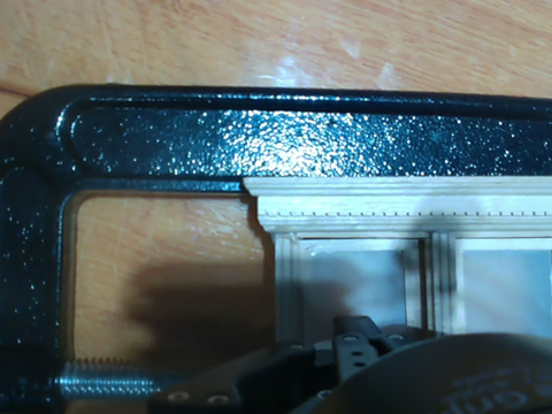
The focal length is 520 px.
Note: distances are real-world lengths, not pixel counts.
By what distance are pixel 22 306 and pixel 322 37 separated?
172mm

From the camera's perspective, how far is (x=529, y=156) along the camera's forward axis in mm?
231

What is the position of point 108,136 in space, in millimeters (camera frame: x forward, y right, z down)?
(214, -69, -29)

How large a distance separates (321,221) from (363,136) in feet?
0.147

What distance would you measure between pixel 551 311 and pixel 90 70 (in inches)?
8.88

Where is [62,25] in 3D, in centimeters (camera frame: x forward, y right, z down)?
(22.5, -9.3, -7.9)

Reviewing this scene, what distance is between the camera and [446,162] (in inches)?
8.97

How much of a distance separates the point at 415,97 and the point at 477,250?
0.232 feet

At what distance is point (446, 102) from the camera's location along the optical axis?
0.227 meters

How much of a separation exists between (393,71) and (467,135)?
1.71 inches

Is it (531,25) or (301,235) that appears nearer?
(301,235)

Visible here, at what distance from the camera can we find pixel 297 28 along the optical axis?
235 mm

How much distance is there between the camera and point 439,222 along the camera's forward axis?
0.211 metres

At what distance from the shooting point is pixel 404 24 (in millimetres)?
239

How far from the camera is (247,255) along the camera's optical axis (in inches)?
9.14

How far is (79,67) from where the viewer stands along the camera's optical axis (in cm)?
22.6

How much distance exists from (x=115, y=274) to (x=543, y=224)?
0.181 m

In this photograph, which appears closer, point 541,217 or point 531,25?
point 541,217

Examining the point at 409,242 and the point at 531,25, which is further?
the point at 531,25

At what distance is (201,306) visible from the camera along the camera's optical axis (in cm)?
23.0

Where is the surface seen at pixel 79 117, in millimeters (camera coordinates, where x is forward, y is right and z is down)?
(213, -81, -37)
